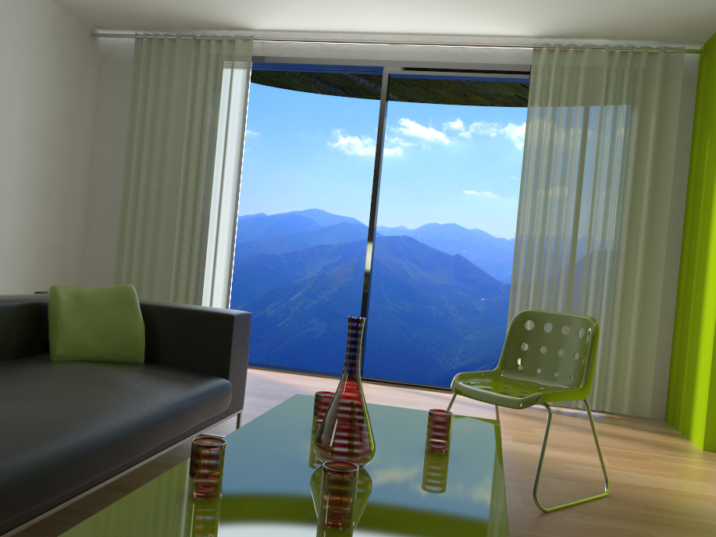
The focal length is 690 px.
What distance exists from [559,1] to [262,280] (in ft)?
25.5

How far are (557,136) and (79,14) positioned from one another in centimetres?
375

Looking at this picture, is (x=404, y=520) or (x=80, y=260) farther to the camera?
(x=80, y=260)

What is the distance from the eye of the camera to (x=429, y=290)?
11.4 m

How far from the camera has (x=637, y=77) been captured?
4.89 m

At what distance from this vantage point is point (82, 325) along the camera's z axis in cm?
291

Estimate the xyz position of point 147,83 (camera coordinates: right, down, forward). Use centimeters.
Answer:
(-170, -150, 559)

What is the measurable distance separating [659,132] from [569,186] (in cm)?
70

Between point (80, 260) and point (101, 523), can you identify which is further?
point (80, 260)

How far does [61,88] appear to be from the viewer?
5.31 m

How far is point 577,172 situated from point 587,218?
0.34 m

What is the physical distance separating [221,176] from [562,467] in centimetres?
340

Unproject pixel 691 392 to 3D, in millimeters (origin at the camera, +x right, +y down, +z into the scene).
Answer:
(2093, 777, 4369)

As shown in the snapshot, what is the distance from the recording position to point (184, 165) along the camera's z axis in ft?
18.1

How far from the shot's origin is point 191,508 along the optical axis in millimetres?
1435

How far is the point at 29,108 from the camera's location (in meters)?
4.97

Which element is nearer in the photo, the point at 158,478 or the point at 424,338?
the point at 158,478

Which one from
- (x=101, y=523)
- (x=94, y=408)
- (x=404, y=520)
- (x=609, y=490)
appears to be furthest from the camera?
(x=609, y=490)

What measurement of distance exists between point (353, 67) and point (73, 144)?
2.32 meters

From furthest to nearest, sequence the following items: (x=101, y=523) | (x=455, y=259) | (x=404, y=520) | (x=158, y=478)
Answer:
(x=455, y=259) → (x=158, y=478) → (x=404, y=520) → (x=101, y=523)

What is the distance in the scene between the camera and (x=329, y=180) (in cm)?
1152

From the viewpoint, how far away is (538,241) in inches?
195

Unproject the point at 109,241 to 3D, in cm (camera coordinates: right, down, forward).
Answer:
(-207, -22, 574)
